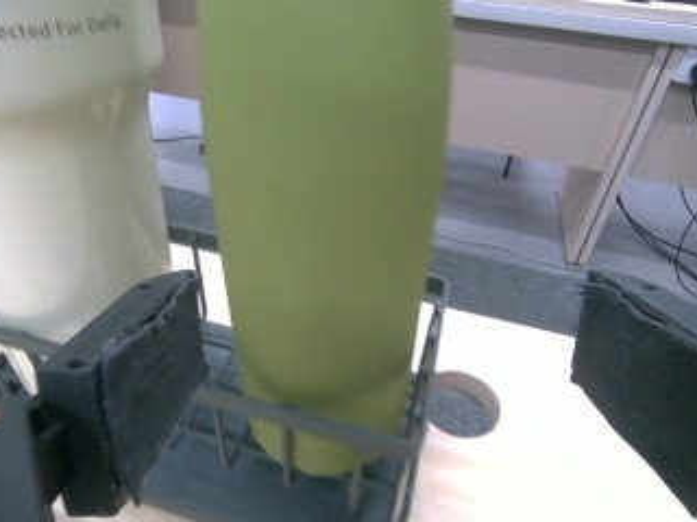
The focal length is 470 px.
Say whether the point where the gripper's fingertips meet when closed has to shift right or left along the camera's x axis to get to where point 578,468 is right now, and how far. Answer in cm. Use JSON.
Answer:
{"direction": "right", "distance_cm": 11.7}

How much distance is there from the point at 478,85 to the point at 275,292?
52.35 inches

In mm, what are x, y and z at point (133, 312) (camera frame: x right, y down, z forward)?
(-36, 9, 78)

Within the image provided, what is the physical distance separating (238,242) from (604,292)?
3.57 inches

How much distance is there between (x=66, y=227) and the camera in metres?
0.158

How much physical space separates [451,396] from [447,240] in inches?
54.07

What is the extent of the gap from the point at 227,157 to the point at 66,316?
107 millimetres

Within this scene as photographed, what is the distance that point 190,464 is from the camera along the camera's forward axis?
223 mm

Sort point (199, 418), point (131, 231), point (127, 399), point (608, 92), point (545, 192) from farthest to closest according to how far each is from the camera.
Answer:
point (545, 192) → point (608, 92) → point (199, 418) → point (131, 231) → point (127, 399)

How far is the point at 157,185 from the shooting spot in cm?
18.8

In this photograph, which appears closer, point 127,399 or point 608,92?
point 127,399

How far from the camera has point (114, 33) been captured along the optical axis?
137 millimetres

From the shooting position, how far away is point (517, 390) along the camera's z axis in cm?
29.7

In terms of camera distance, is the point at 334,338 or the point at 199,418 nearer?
the point at 334,338

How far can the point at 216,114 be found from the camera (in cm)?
11.5

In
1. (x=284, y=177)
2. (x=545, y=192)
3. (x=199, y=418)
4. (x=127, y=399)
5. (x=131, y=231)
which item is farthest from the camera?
(x=545, y=192)

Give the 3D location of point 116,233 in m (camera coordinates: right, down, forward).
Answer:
(-0.085, -0.010, 0.171)

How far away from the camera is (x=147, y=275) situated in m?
0.191

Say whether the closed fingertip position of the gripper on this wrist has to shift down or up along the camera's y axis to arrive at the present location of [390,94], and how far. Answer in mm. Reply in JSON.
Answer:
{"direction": "up", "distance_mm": 45}

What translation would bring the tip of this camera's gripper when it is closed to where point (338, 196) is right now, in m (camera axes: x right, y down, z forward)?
(-0.010, -0.024, 0.002)

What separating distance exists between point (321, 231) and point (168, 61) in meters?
1.672

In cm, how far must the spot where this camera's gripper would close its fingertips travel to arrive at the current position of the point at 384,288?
2.3

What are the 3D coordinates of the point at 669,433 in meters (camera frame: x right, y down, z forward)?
(0.051, 0.028, 0.076)

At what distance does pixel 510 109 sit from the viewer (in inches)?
52.24

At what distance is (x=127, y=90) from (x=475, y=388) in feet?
0.821

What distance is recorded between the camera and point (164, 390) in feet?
0.264

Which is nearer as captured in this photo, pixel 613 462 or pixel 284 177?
pixel 284 177
